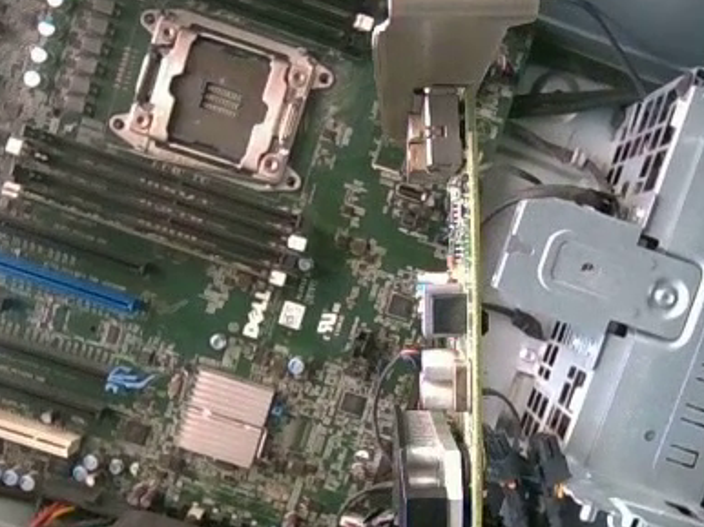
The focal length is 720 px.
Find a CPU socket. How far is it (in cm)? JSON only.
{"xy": [223, 90], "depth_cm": 36.9}
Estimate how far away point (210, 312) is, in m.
0.38
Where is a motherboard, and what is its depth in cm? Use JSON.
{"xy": [170, 250], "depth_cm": 37.7}
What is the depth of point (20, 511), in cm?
37.9
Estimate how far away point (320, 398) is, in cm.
39.1
